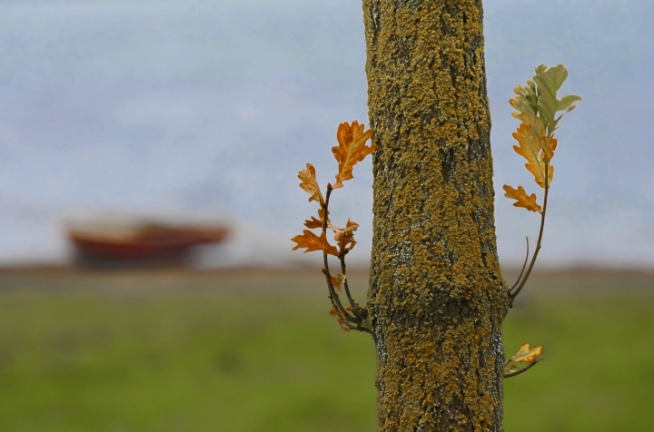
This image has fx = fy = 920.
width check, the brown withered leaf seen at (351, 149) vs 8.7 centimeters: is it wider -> no
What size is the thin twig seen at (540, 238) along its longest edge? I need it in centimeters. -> 15.8
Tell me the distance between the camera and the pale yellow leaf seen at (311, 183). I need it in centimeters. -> 102.8
